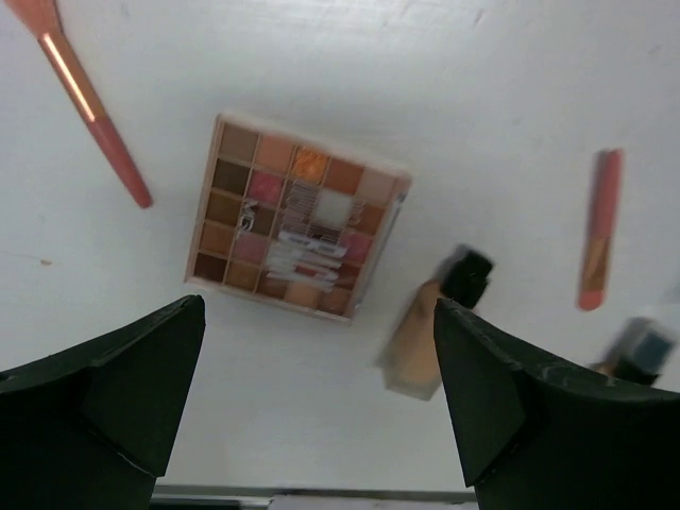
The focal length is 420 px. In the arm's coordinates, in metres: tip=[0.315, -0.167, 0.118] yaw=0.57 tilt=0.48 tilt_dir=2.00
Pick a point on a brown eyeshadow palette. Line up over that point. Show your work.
Brown eyeshadow palette: at (299, 215)
Going straight down, the gripper lands at: (312, 223)
Offset right in the image ~ -0.008 m
Offset up in the image ~ 0.004 m
Image right, in the arm's axes = (cos(yaw), sin(yaw)) = (cos(0.57), sin(0.57)) = (0.842, 0.540)
Image up, in the arm's axes = (-sin(yaw), cos(yaw)) = (-0.540, 0.842)
Move = offset right * image right + offset up * image up = -0.008 * (0.842, 0.540) + 0.004 * (-0.540, 0.842) = (-0.009, -0.001) m
New position = tip + move = (0.315, -0.167) + (-0.009, -0.001) = (0.306, -0.168) m
Distance to move = sqrt((-0.009)**2 + (-0.001)**2) = 0.009 m
Lined up before the move (within 0.02 m)? 0.009 < 0.02, so yes
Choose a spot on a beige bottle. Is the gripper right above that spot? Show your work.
Beige bottle: at (409, 363)
Going straight down, the gripper lands at: (312, 223)
Offset right in the image ~ 0.056 m
Offset up in the image ~ -0.085 m
Image right, in the arm's axes = (cos(yaw), sin(yaw)) = (cos(0.57), sin(0.57)) = (0.842, 0.540)
Image up, in the arm's axes = (-sin(yaw), cos(yaw)) = (-0.540, 0.842)
Move = offset right * image right + offset up * image up = 0.056 * (0.842, 0.540) + (-0.085) * (-0.540, 0.842) = (0.093, -0.041) m
New position = tip + move = (0.315, -0.167) + (0.093, -0.041) = (0.408, -0.208) m
Distance to move = sqrt(0.093**2 + (-0.041)**2) = 0.102 m
Lined up (within 0.02 m)? 0.102 >= 0.02, so no
